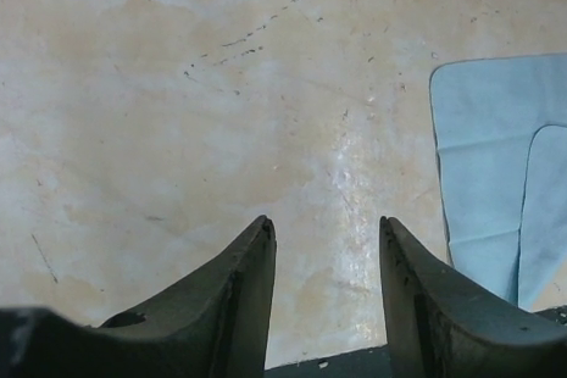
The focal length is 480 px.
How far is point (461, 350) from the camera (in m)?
0.056
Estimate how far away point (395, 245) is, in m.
0.116
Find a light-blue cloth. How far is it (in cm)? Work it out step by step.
Pixel: (539, 142)
Endpoints: (534, 56), (558, 264)
Size in pixels = sqrt((558 - 534)^2 + (264 - 56)^2) = 209 px
True size ≈ 11.0 cm
Distance = focal length * true size / size in pixels = 480 * 11.0 / 209 = 25.3 cm
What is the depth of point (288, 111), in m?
0.203
